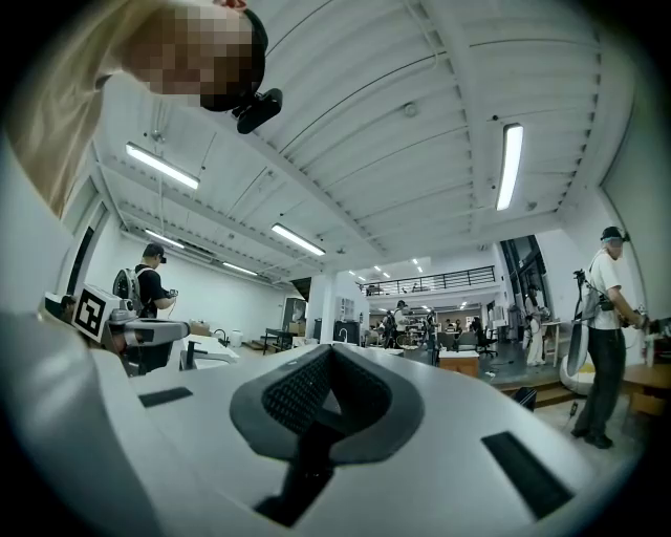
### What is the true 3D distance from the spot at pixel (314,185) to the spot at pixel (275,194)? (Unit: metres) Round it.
~0.7 m

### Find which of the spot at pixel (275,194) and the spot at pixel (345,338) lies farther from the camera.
The spot at pixel (345,338)

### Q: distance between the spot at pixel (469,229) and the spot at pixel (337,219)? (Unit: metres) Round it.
~2.6 m

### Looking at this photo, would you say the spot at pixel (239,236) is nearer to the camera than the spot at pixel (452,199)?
No

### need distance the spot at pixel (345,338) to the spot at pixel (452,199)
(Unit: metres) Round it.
~3.5 m

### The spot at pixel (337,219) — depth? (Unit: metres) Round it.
~2.4 m

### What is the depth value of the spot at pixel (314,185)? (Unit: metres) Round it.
~2.0 m

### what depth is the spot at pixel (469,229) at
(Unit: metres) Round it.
~2.5 m

